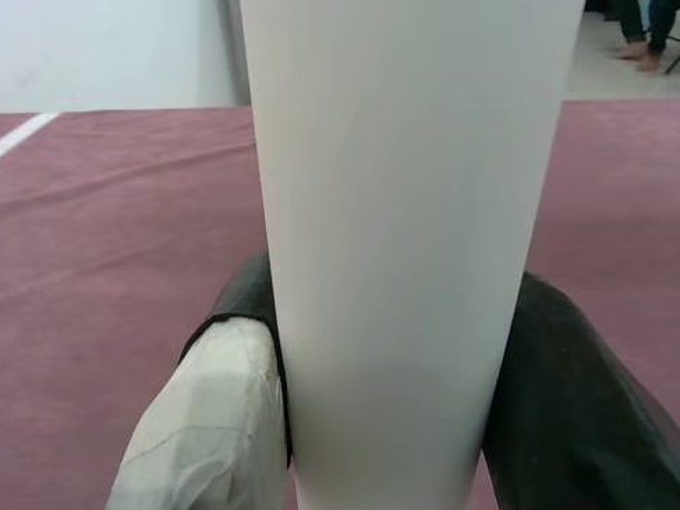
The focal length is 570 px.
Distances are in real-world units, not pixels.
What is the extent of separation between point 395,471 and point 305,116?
4.8cm

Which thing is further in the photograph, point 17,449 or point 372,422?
point 17,449

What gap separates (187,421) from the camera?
0.060 meters

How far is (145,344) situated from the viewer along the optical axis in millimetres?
291

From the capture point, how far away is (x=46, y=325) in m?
0.308

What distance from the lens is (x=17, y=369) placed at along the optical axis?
279 mm

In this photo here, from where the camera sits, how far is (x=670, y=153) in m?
0.458

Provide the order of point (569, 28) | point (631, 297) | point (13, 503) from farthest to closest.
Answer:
point (631, 297) > point (13, 503) > point (569, 28)

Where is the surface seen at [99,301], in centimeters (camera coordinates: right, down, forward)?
(-13.7, 2.7, 32.5)

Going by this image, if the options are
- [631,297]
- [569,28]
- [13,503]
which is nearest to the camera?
[569,28]

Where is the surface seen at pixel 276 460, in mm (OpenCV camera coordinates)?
(-8, 26, 73)

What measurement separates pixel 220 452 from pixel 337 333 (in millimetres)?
18

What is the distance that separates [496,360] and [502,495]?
0.019 metres

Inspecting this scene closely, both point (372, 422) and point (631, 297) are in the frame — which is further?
point (631, 297)

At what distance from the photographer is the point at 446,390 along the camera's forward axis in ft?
0.224

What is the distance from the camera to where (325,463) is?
0.079 meters

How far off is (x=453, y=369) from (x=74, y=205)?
0.427m

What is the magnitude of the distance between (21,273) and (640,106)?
0.553 meters

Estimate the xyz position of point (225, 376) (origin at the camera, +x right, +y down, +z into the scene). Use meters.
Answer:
(-0.013, 0.014, 0.064)

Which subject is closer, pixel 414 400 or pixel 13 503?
pixel 414 400

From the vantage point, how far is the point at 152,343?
0.957 ft

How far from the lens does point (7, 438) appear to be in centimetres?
24.2

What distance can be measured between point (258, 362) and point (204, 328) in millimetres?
10
